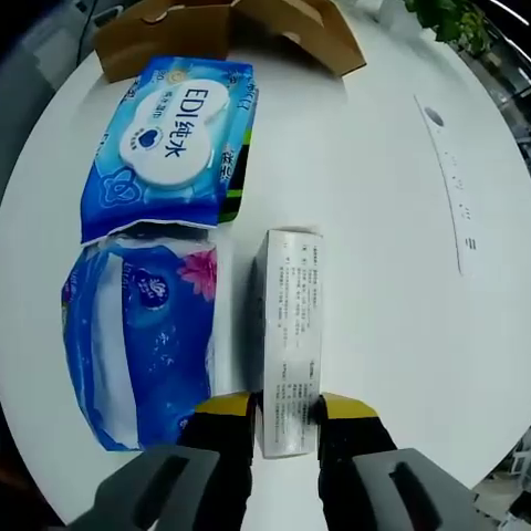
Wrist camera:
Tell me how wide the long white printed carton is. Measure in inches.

1.1

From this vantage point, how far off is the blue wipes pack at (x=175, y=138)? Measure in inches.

4.9

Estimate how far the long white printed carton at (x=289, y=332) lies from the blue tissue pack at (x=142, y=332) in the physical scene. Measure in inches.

2.7

